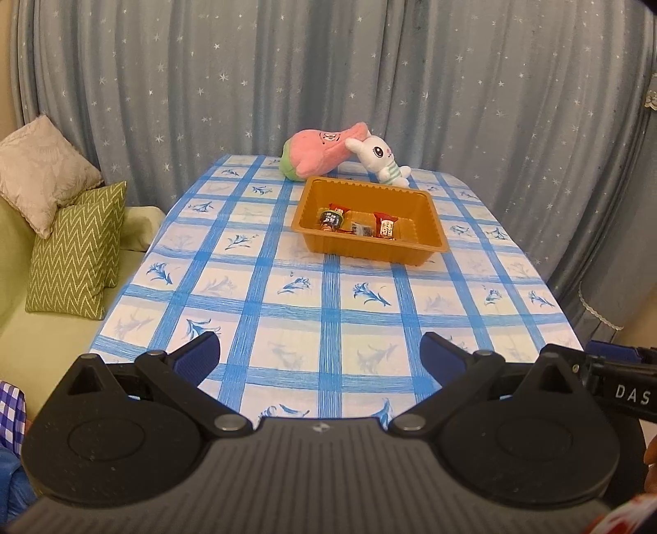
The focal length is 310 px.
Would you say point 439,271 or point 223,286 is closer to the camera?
point 223,286

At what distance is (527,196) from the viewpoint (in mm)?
1105

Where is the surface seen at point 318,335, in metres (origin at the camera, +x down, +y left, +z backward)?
(0.104, 0.003, -0.415)

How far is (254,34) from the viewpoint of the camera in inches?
29.20

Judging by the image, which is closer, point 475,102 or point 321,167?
point 321,167

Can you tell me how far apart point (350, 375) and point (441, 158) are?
0.918 m

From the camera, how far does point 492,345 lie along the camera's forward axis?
40.9cm

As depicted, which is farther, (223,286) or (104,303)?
(104,303)

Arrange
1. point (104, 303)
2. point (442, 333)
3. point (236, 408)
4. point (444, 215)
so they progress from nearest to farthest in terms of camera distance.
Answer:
point (236, 408)
point (442, 333)
point (444, 215)
point (104, 303)

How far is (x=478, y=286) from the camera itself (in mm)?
520

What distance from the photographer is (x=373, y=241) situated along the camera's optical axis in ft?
1.649

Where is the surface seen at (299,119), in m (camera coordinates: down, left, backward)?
(-0.478, 0.070, -0.968)

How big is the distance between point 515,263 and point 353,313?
41.2cm

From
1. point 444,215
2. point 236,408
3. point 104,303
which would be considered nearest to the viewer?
point 236,408

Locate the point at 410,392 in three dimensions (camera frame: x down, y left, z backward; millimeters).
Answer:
(166, -113, -348)

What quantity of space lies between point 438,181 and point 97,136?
128.8cm

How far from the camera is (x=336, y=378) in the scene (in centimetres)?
36.2

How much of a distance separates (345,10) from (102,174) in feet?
3.671

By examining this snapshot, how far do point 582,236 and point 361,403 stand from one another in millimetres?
1479

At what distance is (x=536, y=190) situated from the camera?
1068 mm

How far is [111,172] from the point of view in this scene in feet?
3.335

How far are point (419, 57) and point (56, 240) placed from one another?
1.307m

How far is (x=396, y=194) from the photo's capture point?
654 mm
